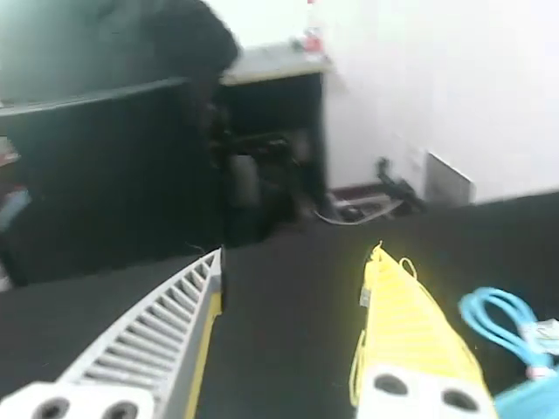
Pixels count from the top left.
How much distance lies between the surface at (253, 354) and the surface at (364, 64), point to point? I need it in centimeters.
130.2 centimeters
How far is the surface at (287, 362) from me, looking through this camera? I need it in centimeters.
35.8 centimeters
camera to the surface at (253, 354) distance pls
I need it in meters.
0.370 meters
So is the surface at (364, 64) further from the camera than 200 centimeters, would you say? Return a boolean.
False
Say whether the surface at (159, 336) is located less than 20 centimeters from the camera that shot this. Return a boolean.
True
